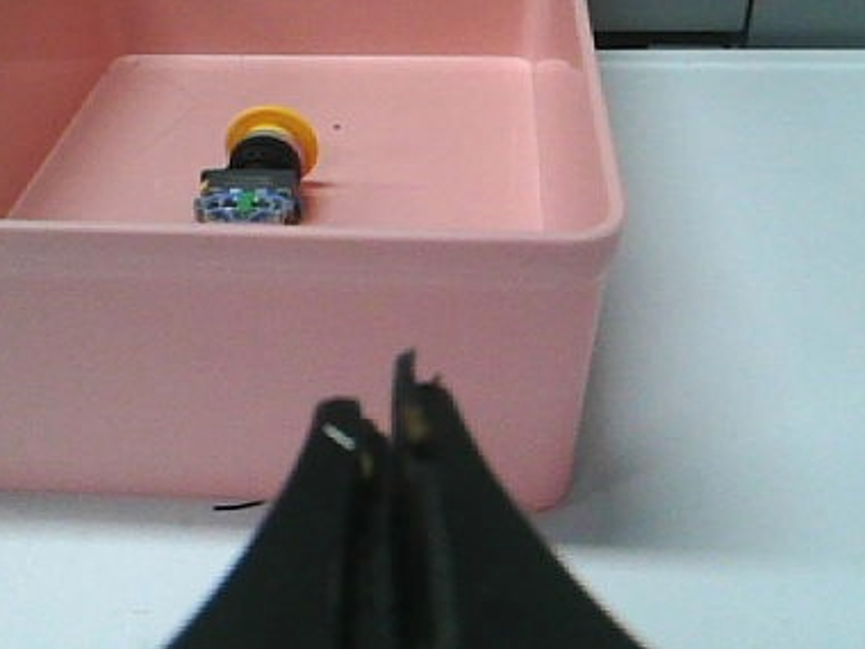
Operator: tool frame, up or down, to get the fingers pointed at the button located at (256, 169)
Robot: down
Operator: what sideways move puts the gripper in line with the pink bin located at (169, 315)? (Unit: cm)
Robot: left by 5.6
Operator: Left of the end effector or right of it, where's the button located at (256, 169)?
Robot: left
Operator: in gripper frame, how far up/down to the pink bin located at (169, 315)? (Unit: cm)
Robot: down by 6.7
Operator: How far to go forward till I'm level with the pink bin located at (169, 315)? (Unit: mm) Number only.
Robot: 163
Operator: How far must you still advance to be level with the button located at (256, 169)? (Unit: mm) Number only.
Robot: 309
